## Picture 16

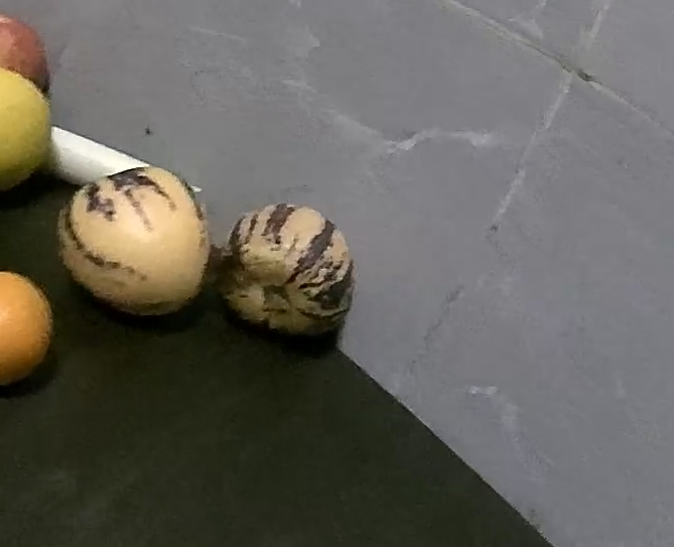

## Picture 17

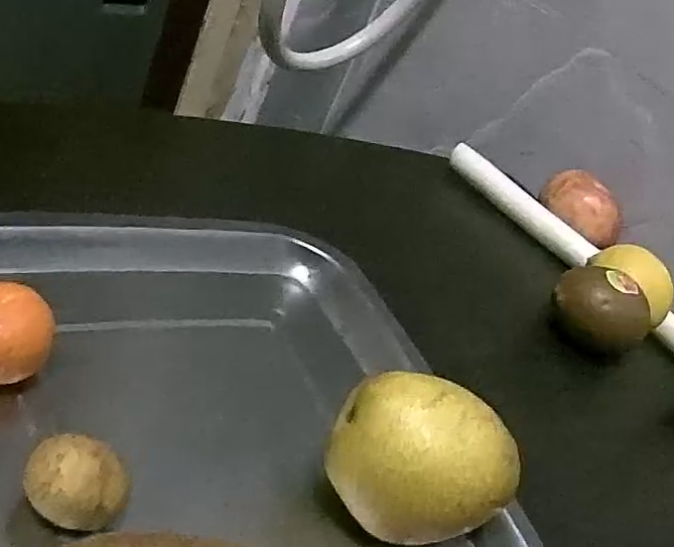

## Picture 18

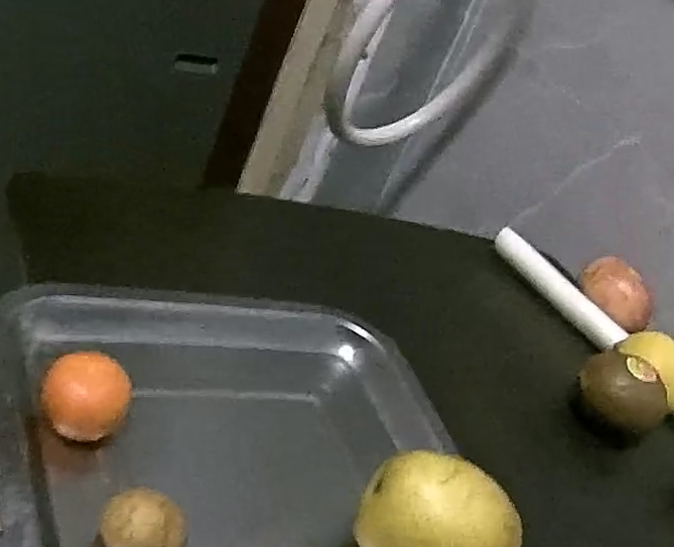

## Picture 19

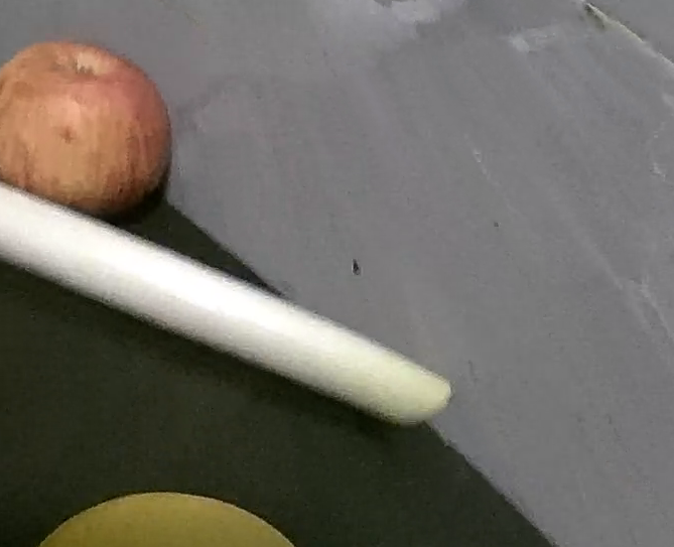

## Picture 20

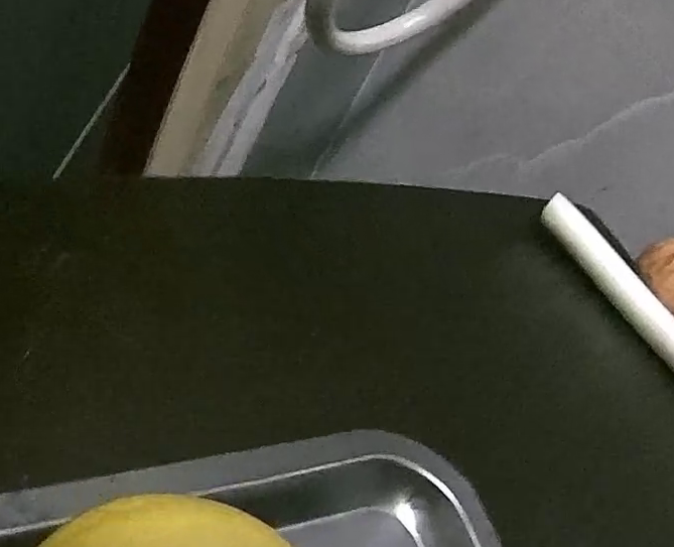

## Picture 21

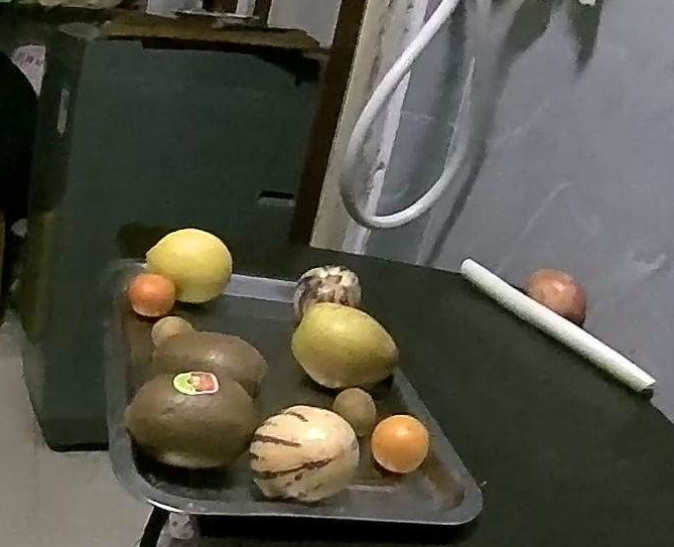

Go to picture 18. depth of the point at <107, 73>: 1.047 metres
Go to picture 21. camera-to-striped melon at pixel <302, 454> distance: 0.342 metres
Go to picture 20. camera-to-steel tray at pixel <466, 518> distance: 0.231 metres
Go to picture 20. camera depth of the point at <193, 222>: 0.289 metres
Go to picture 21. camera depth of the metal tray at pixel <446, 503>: 0.404 metres
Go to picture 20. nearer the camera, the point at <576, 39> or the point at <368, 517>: the point at <368, 517>
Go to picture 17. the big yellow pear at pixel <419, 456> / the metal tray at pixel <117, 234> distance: 0.153 metres
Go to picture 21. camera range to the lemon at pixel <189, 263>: 0.535 metres
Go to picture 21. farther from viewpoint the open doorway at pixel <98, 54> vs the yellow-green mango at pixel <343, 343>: the open doorway
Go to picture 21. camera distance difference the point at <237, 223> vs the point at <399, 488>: 1.022 metres
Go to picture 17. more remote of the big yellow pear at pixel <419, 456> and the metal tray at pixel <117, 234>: the metal tray
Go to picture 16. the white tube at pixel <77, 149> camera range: 0.319 metres
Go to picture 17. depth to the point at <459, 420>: 0.219 metres
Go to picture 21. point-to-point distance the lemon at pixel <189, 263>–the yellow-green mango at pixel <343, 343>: 0.136 metres
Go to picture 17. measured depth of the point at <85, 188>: 0.334 metres
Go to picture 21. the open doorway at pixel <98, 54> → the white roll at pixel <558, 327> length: 0.882 metres
